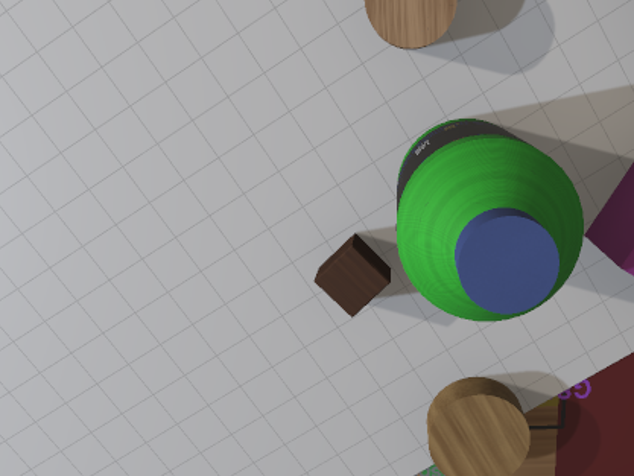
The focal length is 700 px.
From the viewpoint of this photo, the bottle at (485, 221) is 20 cm away.
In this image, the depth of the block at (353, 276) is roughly 32 cm.
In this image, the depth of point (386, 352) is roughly 36 cm.
